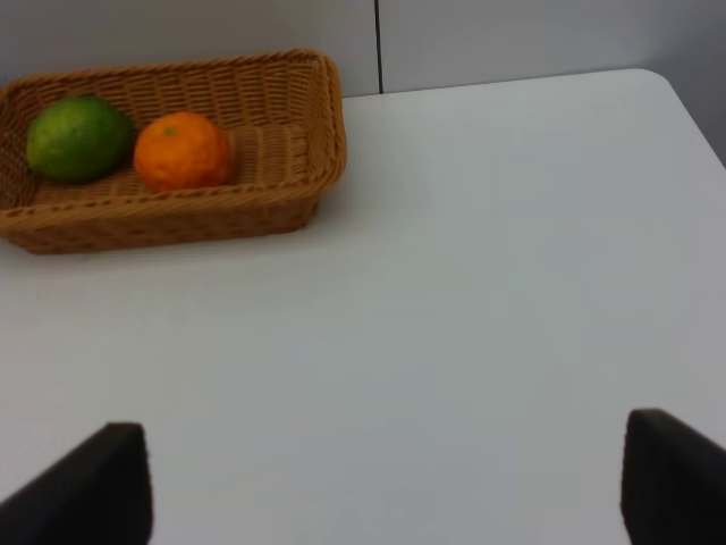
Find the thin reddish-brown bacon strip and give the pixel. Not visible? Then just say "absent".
absent
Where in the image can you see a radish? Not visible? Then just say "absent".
absent
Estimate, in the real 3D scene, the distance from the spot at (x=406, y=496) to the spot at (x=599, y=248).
Approximately 236 millimetres.
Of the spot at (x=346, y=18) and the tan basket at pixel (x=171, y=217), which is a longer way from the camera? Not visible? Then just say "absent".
The spot at (x=346, y=18).
